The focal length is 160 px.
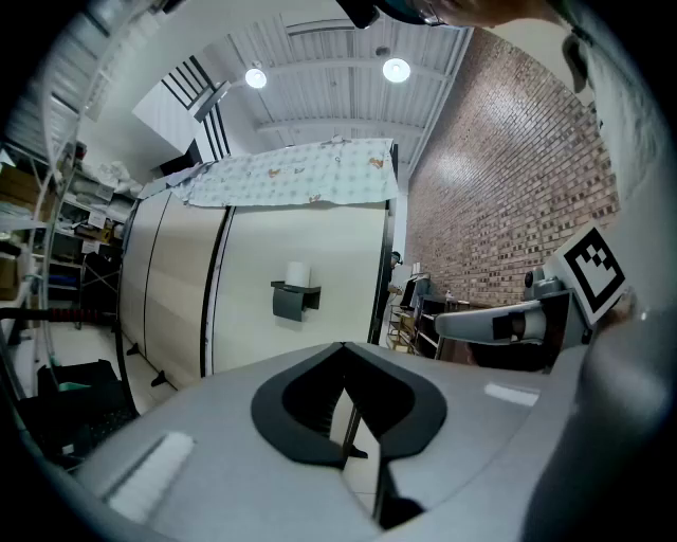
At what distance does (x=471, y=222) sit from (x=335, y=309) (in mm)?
2623

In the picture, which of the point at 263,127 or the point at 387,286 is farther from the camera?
the point at 263,127

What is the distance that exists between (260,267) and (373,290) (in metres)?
0.55

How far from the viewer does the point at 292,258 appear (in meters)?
0.70

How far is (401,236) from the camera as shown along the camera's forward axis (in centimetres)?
504.7

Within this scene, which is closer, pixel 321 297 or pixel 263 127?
pixel 321 297

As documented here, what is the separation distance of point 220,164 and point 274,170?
540 millimetres

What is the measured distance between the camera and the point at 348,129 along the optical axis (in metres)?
4.10

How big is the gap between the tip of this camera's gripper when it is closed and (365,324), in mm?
517

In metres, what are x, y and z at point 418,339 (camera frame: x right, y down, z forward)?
(1.296, 1.177, 2.326)

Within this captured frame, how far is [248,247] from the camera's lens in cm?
78.4

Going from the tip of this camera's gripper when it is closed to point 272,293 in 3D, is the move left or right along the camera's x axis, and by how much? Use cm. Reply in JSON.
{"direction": "left", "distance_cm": 32.0}

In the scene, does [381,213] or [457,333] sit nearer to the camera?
[457,333]

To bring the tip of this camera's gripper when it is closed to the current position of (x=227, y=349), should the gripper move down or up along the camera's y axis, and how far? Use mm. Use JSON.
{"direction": "down", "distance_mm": 418}

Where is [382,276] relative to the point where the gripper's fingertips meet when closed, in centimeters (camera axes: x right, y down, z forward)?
(15.9, -1.8, 49.3)

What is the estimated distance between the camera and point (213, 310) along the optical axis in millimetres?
796

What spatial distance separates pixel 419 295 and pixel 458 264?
890 mm

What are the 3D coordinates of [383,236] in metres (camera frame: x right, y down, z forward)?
(0.177, -0.124, 0.619)

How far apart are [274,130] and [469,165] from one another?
5.53 metres

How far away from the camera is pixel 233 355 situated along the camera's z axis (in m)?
0.73

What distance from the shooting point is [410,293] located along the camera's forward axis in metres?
3.08

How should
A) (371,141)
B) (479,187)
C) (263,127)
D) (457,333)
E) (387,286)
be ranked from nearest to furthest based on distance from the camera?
(457,333) < (387,286) < (371,141) < (479,187) < (263,127)

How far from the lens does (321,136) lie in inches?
171.64

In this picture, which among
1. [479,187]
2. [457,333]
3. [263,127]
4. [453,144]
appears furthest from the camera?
[263,127]

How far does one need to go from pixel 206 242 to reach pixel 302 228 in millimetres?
648

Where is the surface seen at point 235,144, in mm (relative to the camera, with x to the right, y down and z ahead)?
(-2828, -3361, 3240)

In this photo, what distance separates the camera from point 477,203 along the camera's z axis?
6.065ft
